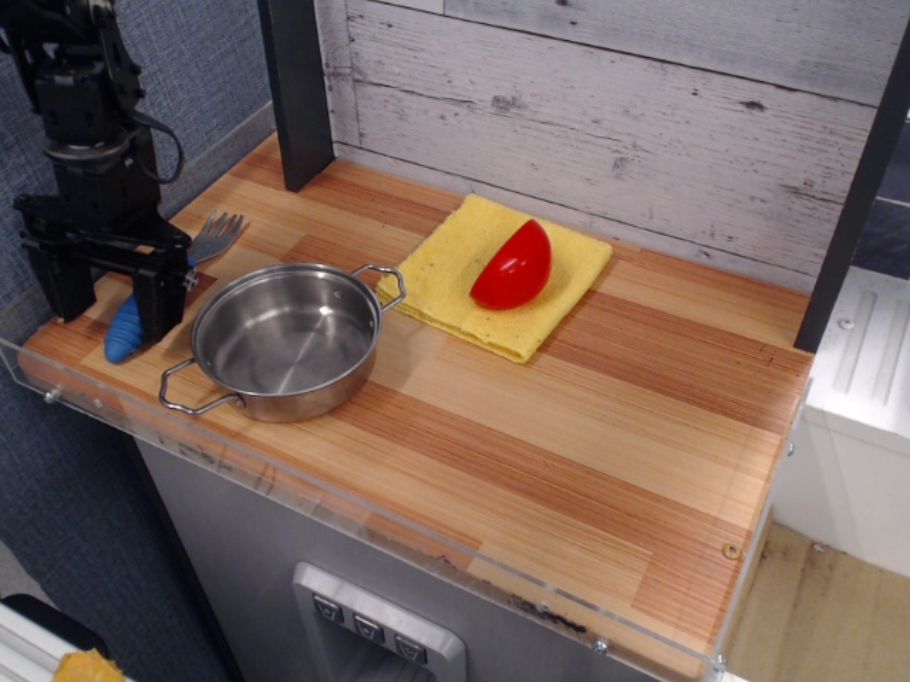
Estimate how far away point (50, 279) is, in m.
0.465
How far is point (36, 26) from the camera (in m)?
0.359
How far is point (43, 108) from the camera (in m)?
0.400
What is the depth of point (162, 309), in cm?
45.4
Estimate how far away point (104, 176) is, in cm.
42.1
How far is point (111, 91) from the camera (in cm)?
40.9
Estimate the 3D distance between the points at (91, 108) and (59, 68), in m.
0.024
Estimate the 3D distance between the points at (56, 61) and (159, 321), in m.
0.136
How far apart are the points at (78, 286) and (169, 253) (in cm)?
7.6
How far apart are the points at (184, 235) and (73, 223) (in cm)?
5.6
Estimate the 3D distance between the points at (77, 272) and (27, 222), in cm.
3.7
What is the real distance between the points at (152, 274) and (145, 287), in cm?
1.0
